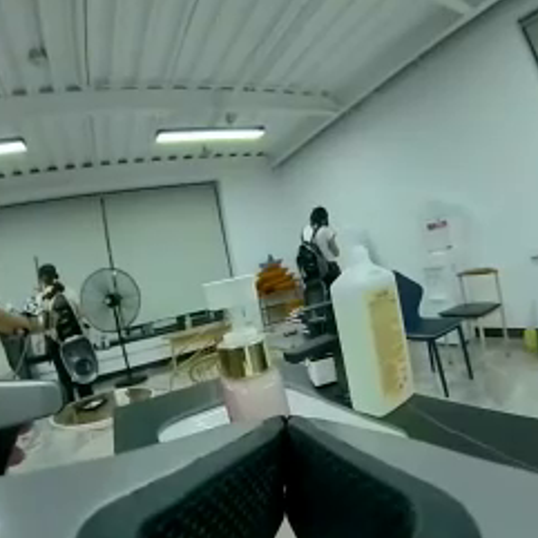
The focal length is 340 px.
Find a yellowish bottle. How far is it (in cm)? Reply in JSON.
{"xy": [371, 335], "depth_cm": 49.1}
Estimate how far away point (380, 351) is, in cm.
49.4
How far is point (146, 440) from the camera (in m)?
0.571
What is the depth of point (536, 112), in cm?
222.2
